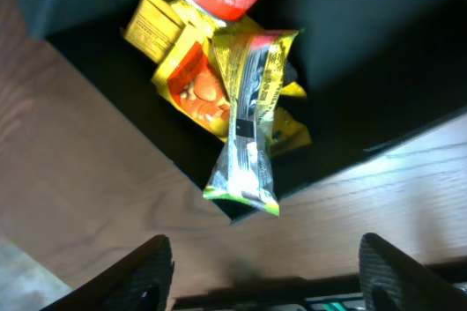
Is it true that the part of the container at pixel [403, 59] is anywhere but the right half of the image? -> no
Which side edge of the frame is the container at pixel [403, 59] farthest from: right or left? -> left
